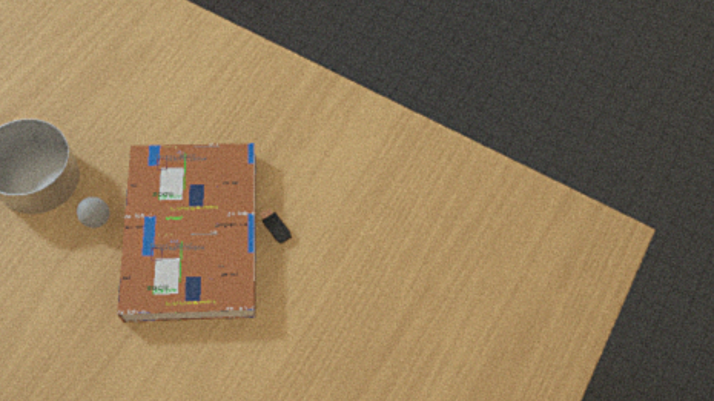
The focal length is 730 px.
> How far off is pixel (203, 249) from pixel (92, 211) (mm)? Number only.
140
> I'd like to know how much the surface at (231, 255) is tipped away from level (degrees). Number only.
0
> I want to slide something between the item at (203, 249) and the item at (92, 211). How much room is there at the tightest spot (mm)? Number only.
21
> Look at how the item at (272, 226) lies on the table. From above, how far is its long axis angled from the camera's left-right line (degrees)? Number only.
54
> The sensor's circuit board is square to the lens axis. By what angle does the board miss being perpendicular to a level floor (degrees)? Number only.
61
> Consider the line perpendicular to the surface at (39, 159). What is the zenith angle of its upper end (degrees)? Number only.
0
